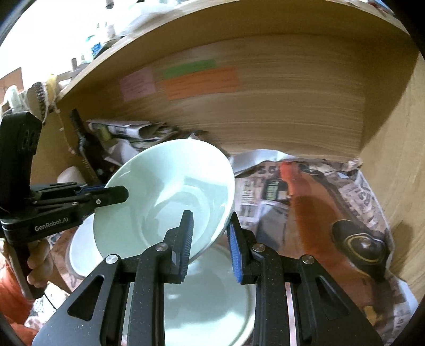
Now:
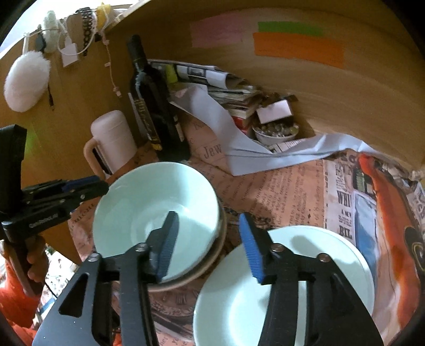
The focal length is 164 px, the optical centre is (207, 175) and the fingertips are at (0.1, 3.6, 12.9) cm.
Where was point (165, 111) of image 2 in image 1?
[103, 165]
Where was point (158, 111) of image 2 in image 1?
[99, 166]
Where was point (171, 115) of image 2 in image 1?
[108, 167]
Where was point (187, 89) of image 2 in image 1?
[115, 145]
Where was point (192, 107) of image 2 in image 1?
[123, 157]
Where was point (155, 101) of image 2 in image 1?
[95, 158]
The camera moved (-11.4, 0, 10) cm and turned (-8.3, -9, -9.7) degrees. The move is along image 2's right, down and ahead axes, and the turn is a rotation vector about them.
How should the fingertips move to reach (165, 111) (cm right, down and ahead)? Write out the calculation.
Match in image 1: (103, 165)
Lens distortion: too large to triangulate
Depth by eye ≈ 26.7 cm
Right of the camera ≈ -7.4 cm
Down from the camera ≈ -11.3 cm
Offset = (right, down, depth) − fingertips = (-7.4, -11.3, 26.7) − (0.1, 3.6, 12.9) = (-7.5, -14.9, 13.8) cm
Between the fingers? no
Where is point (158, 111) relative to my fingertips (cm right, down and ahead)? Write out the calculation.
Match in image 1: (99, 166)
Lens distortion: too large to triangulate
Depth by eye ≈ 26.1 cm
Right of the camera ≈ -8.5 cm
Down from the camera ≈ -11.0 cm
Offset = (right, down, depth) − fingertips = (-8.5, -11.0, 26.1) − (0.1, 3.6, 12.9) = (-8.6, -14.6, 13.2) cm
Between the fingers? no
